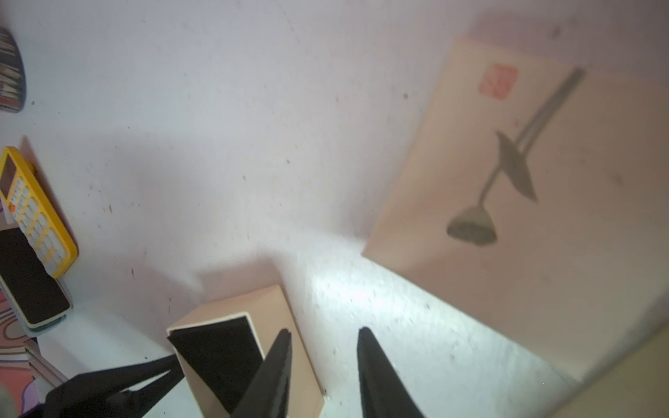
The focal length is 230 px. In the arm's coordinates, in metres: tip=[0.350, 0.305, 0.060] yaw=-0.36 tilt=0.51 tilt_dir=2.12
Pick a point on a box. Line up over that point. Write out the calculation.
Box: at (259, 308)
Where the gripper would land: (360, 286)
Offset right in the picture ~ -0.055 m
Offset up in the picture ~ -0.012 m
Picture right, in the arm's axes = (cos(yaw), sin(yaw)) = (cos(-0.36), sin(-0.36)) = (0.936, -0.352)
Picture up, in the arm's axes = (-sin(yaw), cos(yaw)) = (0.352, 0.936)
Move = offset right * picture right + offset up * picture up = -0.055 * (0.936, -0.352) + (-0.012) * (0.352, 0.936) = (-0.056, 0.008) m
New position = tip + move = (0.350, 0.305) + (-0.056, 0.008) = (0.294, 0.313) m
Distance to move = sqrt((-0.056)**2 + 0.008**2) = 0.057 m
Already lined up (within 0.02 m)? 0.057 >= 0.02, so no
